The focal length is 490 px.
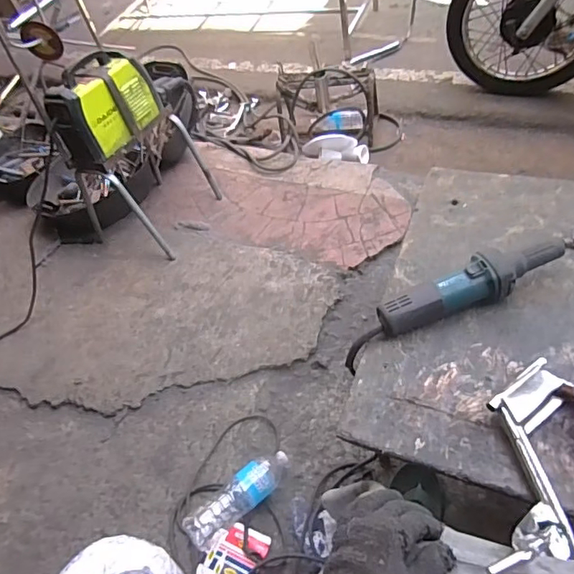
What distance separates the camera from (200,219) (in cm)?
168.7

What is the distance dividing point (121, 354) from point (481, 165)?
1.479 m

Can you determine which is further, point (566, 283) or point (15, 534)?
point (15, 534)

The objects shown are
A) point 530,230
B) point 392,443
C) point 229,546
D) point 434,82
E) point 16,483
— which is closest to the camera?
point 392,443

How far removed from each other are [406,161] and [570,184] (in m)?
1.031

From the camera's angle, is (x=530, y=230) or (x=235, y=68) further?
(x=235, y=68)

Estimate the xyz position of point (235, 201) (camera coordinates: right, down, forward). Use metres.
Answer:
(-0.181, -0.302, 1.719)

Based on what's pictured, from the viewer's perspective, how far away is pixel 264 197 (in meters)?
1.706

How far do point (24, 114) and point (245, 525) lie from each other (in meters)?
1.934

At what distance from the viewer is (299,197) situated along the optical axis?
1.673m

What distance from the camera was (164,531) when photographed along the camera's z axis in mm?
1084

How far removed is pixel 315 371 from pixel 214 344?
294mm

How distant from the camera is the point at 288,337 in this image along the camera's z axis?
1317mm

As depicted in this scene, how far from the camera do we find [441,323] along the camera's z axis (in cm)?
83.8

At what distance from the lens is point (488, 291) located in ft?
2.643

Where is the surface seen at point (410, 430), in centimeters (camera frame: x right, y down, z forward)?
(18.4, 21.4, 72.9)

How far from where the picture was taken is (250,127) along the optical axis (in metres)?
2.216

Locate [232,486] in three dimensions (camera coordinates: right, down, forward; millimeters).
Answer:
(-117, 426, 1045)

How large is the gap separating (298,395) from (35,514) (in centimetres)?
68.0

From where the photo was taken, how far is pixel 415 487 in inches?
40.07

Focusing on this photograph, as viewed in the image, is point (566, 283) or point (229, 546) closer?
point (566, 283)

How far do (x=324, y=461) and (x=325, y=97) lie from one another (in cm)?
131.6

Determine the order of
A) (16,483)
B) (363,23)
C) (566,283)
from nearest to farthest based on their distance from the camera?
(566,283), (16,483), (363,23)
